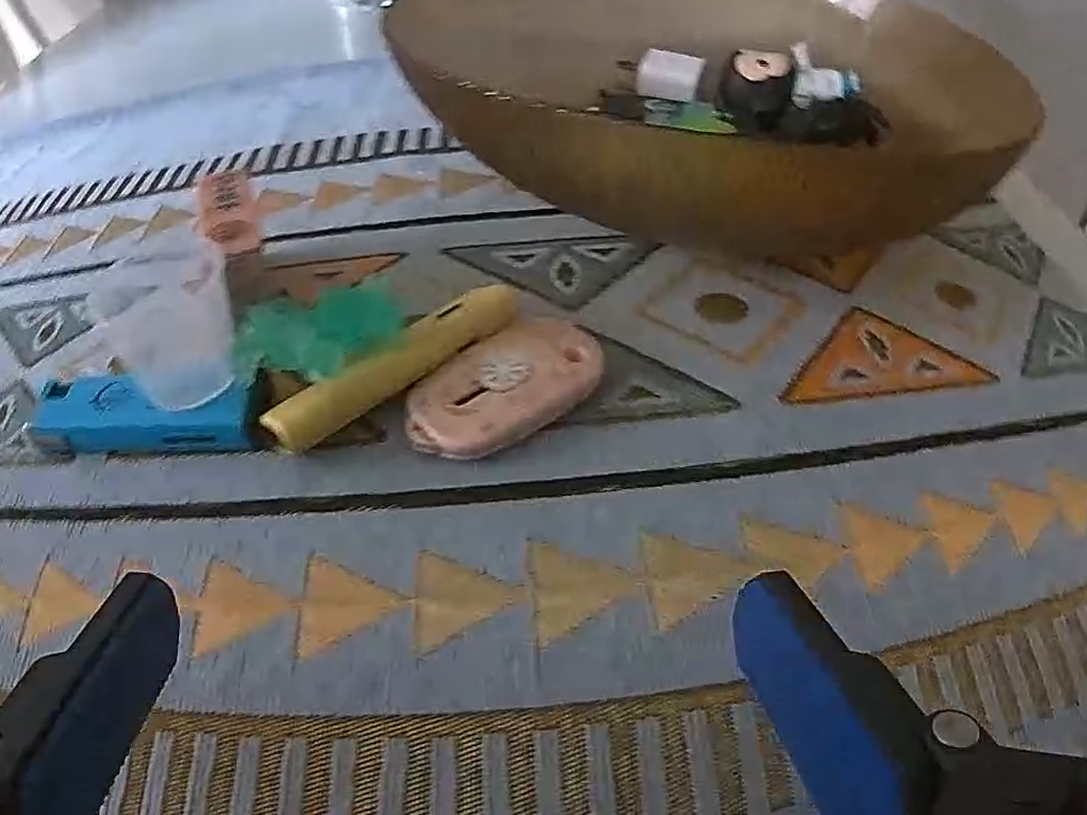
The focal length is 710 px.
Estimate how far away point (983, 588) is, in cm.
13.5
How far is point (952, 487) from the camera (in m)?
0.157
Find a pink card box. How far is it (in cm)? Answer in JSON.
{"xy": [228, 214], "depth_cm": 21.0}
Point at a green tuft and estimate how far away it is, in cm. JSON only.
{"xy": [330, 320], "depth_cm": 18.5}
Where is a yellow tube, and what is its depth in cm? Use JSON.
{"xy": [393, 366], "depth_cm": 18.7}
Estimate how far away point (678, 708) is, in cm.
13.0
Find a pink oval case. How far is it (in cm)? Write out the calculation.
Location: (507, 389)
Edge pixels: (410, 440), (594, 338)
Size in pixels = √((594 - 410)² + (440 - 338)²) = 210 px
Physical size ≈ 5.9 cm
Depth = focal length × physical size / size in pixels = 710 × 5.9 / 210 = 19.9 cm
